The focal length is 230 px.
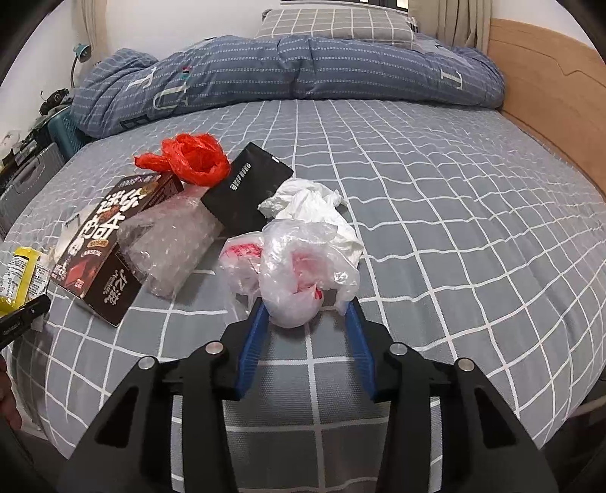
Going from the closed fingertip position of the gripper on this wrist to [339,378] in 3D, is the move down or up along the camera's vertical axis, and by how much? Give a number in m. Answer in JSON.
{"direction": "down", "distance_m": 0.033}

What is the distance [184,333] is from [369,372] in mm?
119

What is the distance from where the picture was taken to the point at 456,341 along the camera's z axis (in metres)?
0.124

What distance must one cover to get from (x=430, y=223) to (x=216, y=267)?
7.74 inches

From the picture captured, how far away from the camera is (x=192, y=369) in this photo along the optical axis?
0.210ft

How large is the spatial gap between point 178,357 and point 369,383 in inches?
4.52

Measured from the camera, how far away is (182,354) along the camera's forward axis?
0.391ft

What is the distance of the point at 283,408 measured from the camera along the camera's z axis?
98mm

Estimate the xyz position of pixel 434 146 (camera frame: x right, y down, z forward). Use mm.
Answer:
(221, -176, 339)

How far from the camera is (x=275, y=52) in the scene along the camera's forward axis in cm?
50.0

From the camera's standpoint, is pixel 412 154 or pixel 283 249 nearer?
pixel 283 249

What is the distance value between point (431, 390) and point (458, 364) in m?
0.013

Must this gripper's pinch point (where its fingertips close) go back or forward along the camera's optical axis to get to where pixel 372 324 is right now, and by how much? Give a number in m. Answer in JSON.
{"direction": "back", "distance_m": 0.034}

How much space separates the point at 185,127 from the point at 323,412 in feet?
2.131

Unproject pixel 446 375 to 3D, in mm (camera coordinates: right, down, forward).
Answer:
(50, 47, 65)

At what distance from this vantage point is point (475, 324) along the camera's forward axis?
5.21 inches

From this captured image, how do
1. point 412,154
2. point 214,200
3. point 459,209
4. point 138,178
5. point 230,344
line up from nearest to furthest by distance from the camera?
1. point 230,344
2. point 214,200
3. point 138,178
4. point 459,209
5. point 412,154

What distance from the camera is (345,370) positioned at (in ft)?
0.370

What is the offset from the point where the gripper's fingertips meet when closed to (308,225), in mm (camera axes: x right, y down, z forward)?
(-1, -49, 0)

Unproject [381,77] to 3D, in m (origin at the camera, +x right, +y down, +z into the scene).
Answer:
(0.226, -0.523, 0.554)

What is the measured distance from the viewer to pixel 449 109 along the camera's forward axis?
64.9cm

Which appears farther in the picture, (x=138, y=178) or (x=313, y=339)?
(x=138, y=178)

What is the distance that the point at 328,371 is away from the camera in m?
0.112

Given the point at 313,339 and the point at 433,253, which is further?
the point at 433,253

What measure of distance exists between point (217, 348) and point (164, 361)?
78mm

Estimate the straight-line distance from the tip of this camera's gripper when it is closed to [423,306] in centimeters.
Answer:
8.0

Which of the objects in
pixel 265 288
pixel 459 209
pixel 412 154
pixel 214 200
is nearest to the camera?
pixel 265 288
